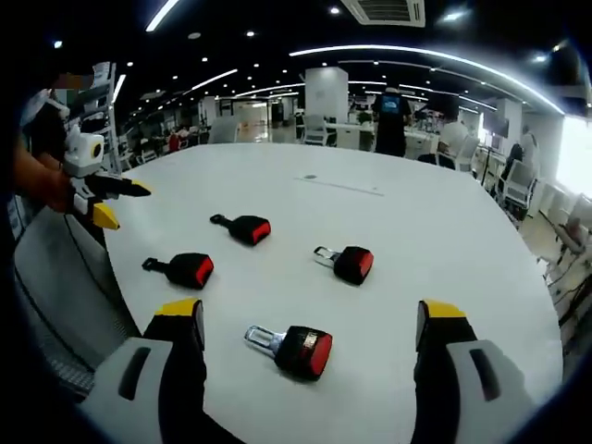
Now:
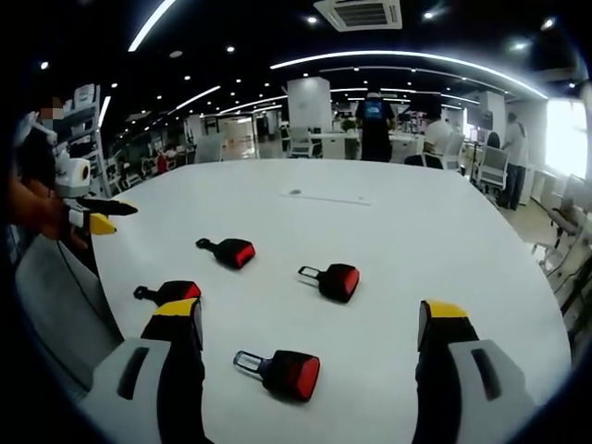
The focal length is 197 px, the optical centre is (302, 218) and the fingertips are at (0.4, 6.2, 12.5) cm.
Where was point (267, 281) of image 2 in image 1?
[282, 259]
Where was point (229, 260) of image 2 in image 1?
[244, 236]
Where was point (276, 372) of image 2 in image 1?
[288, 349]
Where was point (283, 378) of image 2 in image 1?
[295, 356]
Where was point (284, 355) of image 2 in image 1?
[297, 331]
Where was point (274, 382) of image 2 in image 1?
[286, 360]
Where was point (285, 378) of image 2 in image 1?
[297, 356]
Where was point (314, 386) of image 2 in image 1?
[325, 364]
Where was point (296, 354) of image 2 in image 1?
[309, 330]
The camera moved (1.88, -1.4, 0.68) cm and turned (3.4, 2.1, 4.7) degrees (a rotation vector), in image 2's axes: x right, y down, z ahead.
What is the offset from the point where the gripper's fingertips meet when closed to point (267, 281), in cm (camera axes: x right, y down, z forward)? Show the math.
In image 1: (282, 259)
Lens distortion: too large to triangulate
Estimated depth: about 31.1 cm
Right of the camera: about -5.8 cm
Down from the camera: about 10.5 cm
Offset = (right, down, depth) - fingertips = (-5.8, 10.5, 31.1) - (0.4, 6.2, 12.5) = (-6.2, 4.3, 18.6) cm
Between the fingers? no
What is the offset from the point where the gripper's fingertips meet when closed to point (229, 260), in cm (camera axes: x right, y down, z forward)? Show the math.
In image 1: (244, 236)
Lens distortion: too large to triangulate
Estimated depth: about 33.2 cm
Right of the camera: about -13.1 cm
Down from the camera: about 7.6 cm
Offset = (right, down, depth) - fingertips = (-13.1, 7.6, 33.2) - (0.4, 6.2, 12.5) = (-13.5, 1.4, 20.7) cm
Between the fingers? no
